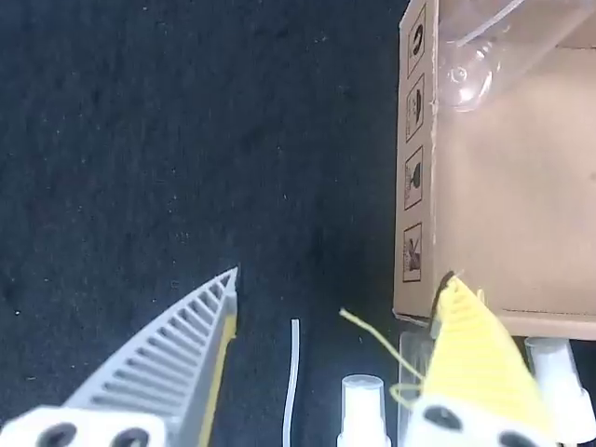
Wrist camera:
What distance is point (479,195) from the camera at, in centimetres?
20.8 centimetres
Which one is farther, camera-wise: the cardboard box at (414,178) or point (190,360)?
the cardboard box at (414,178)
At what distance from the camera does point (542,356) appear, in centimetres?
18.6 centimetres
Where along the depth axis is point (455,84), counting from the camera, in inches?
8.5 inches
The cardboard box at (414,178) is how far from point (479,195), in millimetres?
52 millimetres
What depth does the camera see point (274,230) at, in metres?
0.200 metres
